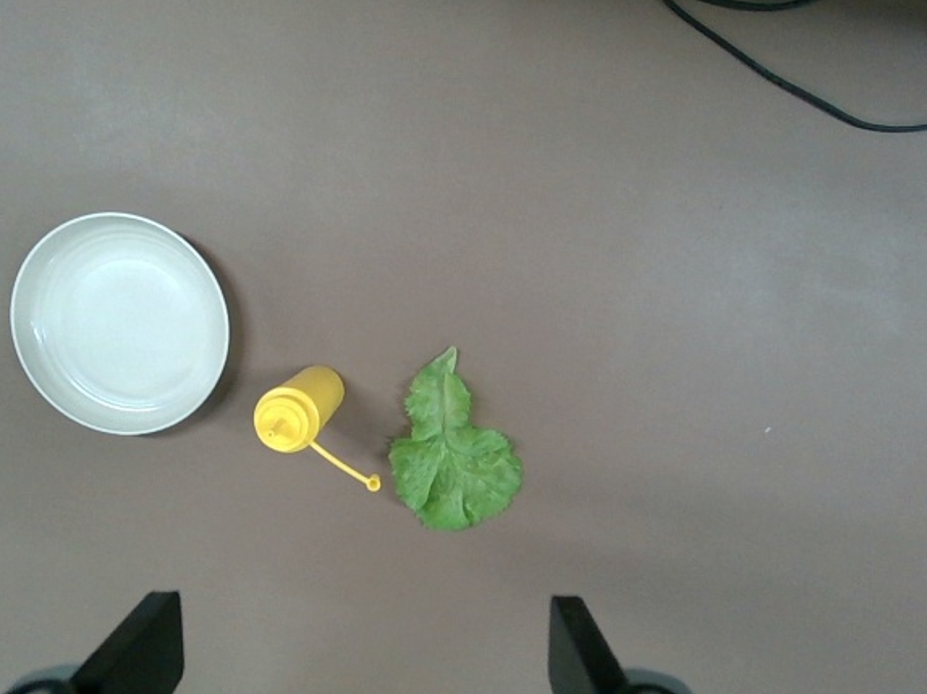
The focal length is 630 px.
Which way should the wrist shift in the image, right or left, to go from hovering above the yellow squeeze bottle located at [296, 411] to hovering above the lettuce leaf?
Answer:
Right
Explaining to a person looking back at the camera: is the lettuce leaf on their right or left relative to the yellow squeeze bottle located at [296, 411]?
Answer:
Left
